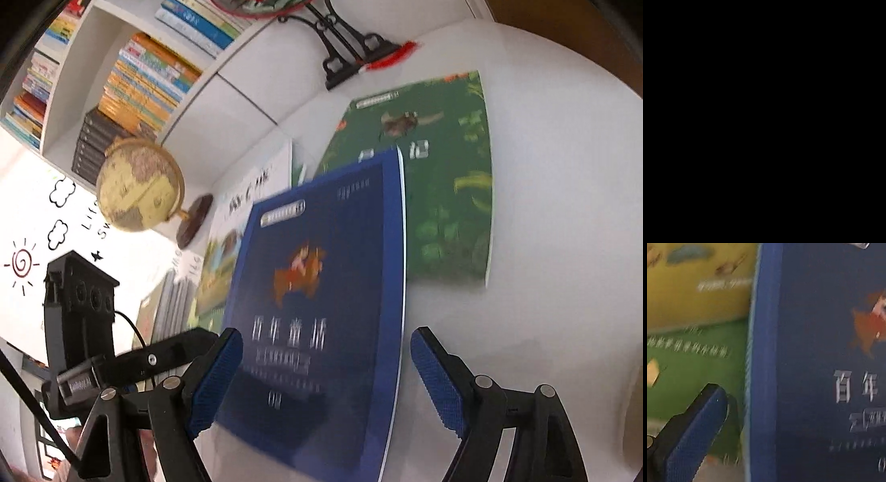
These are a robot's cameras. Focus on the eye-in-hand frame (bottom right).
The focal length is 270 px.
foreground pick, the spot at pixel (684, 289) vs the spot at pixel (697, 411):
the spot at pixel (697, 411)
the blue book at (851, 369) z-depth:
142 mm
lens-to-spot at pixel (800, 418) distance:
128 mm
the spot at pixel (697, 411) → the blue book at (851, 369) length:
86 mm
the spot at pixel (778, 244) camera depth:
136 mm
the spot at pixel (827, 280) z-depth:
144 mm
